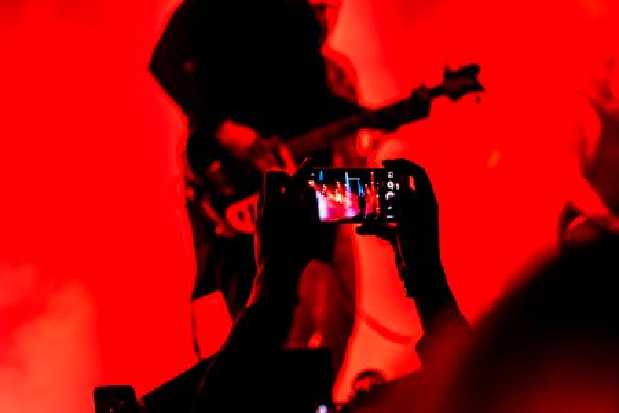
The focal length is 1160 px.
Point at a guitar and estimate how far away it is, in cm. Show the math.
Pixel: (242, 183)
Endpoints: (201, 205), (479, 68)
Apparent span = sqrt((479 - 201)**2 + (205 - 68)**2) = 310 px
Real span ~ 96.0 cm
Depth = focal length * real span / apparent span = 1160 * 96.0 / 310 = 359.2 cm
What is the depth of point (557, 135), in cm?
381.7
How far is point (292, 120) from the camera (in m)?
3.640
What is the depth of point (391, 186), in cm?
277.8
